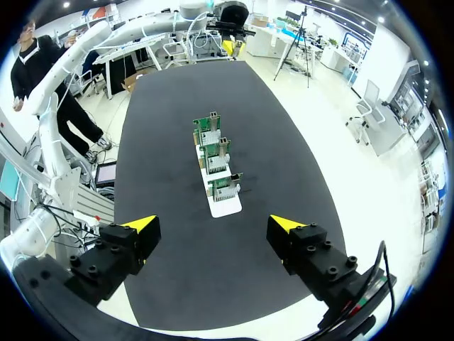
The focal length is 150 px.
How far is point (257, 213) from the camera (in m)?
0.372
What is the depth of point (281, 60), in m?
1.926
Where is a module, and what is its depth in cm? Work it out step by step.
Location: (207, 133)
Endpoints: (196, 128), (220, 128)
Span in the image = 220 - 196 = 24 px
True span ≈ 6.0 cm
Distance from the camera = focal length × true span / span in the image = 150 × 6.0 / 24 = 37.5 cm
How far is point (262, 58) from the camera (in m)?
2.482
